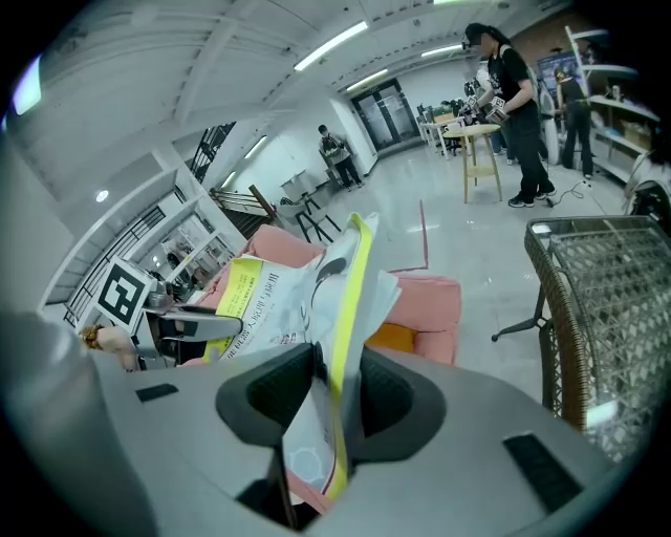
Compute the depth of the spot at x=368, y=181 in camera coordinates. Give it in feet. A rough figure will do.
12 ft.

How much depth separates the spot at x=391, y=217 from the spot at x=311, y=165 in feet? A rough figure will do.
8 ft.

Work out how far the spot at x=376, y=168 is from the camera's viewpoint. Give it in feet. A rough figure will do.
14 ft.

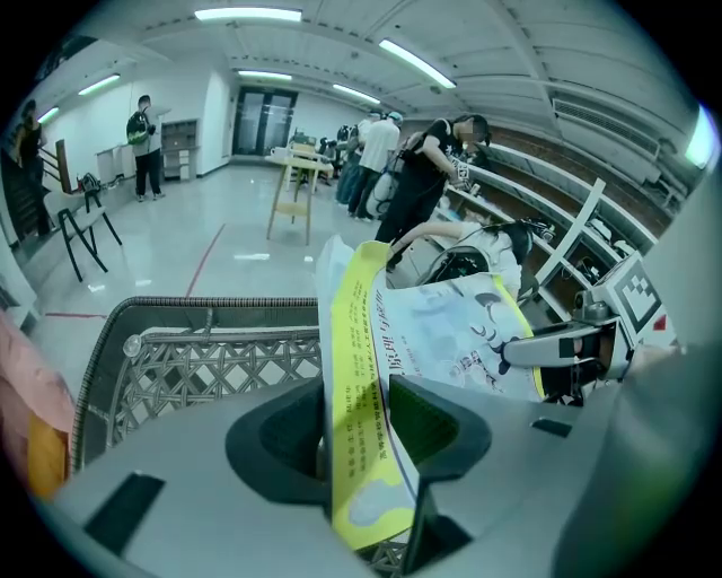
Compute the depth of the spot at x=451, y=200 in camera coordinates. Give it in feet. A rough figure will do.
9 ft.

How much depth separates the spot at x=261, y=239 from the spot at x=441, y=207 in feet? A rough figure will do.
4 ft.

Work out how far the spot at x=258, y=260 is from the camera's viewpoint. Give it in feet. A rough figure will do.
4 ft.

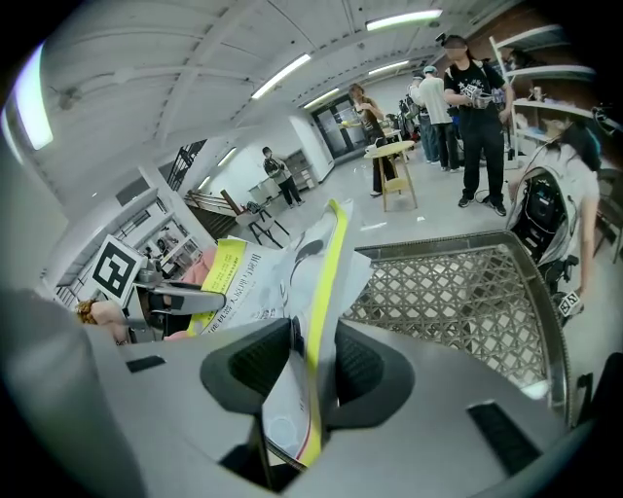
Compute the depth of the spot at x=259, y=137 in camera coordinates. Give it in feet. A rough figure will do.
14 ft.

How much depth separates the spot at x=262, y=136 from the spot at x=258, y=192 in feet? A rough figure will do.
4 ft.

Work out how far the spot at x=392, y=317 is from the camera's viewpoint. Give it in feet. A rough figure will do.
1 ft.

